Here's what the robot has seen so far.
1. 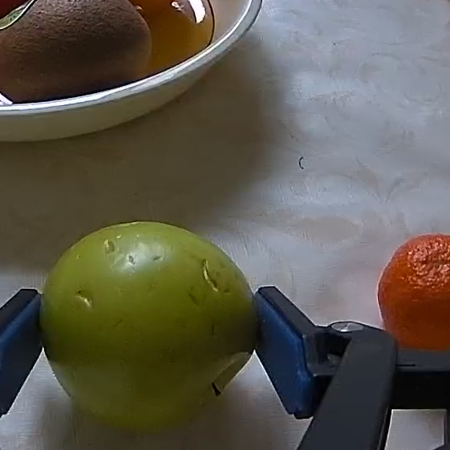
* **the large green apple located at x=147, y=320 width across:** 4.8 cm
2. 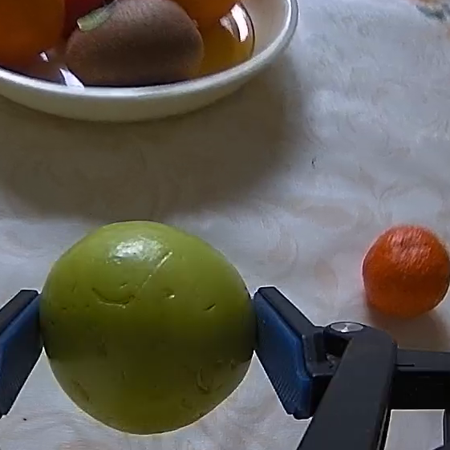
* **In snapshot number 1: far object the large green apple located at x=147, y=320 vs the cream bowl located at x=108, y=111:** the cream bowl
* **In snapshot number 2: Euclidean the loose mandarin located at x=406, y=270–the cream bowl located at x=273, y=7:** 16.8 cm
